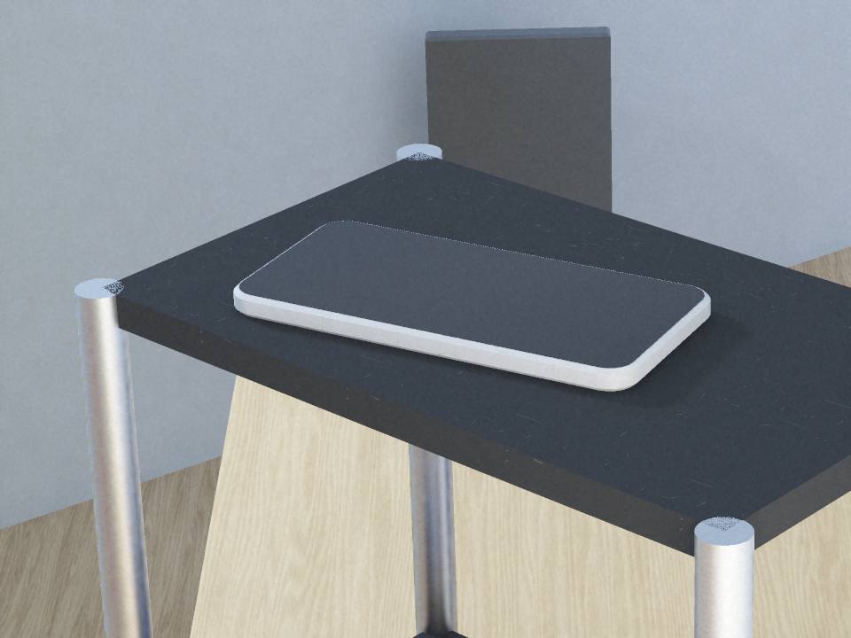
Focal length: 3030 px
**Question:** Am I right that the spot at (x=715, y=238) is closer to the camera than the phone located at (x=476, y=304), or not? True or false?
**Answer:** false

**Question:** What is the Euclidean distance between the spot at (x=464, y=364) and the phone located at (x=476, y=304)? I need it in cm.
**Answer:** 3.1

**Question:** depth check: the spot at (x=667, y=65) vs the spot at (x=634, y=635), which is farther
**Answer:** spot at (x=667, y=65)

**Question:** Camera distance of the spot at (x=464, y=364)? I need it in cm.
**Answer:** 99.7

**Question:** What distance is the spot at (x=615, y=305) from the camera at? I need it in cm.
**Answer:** 101.6

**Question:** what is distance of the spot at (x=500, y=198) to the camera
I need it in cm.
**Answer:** 112.6

